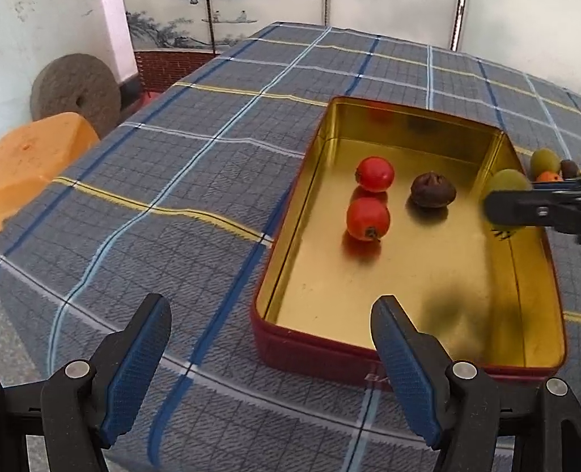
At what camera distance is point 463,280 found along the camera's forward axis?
231mm

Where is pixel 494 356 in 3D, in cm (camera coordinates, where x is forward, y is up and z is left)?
(19.1, -8.1, -13.4)

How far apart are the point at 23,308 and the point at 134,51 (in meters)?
1.69

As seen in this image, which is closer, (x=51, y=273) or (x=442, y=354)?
(x=442, y=354)

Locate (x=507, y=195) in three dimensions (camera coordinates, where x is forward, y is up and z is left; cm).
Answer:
(16.1, 1.9, -11.8)

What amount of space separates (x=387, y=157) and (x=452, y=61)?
371mm

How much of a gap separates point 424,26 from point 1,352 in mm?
1629

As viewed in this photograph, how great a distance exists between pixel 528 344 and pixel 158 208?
29.9 centimetres

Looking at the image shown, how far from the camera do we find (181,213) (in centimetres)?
26.5

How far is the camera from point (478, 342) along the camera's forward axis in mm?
199

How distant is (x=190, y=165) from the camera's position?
31.4cm

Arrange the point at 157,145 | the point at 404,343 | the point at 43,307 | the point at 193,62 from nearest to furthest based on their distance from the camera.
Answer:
the point at 404,343 < the point at 43,307 < the point at 157,145 < the point at 193,62

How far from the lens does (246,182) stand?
0.980 ft

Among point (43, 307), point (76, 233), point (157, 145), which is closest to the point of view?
point (43, 307)

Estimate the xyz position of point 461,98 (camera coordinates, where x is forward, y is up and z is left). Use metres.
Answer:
(0.421, 0.187, -0.245)

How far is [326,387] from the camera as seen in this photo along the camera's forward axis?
7.28 inches

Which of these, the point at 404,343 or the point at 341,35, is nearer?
the point at 404,343

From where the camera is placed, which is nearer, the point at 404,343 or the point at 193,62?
the point at 404,343

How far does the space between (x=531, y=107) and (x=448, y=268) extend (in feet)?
1.28

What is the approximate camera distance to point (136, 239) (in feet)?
0.81

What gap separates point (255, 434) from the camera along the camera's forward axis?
16.3cm

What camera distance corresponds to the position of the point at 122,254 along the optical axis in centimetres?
24.0

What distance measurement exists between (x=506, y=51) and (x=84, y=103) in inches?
64.62
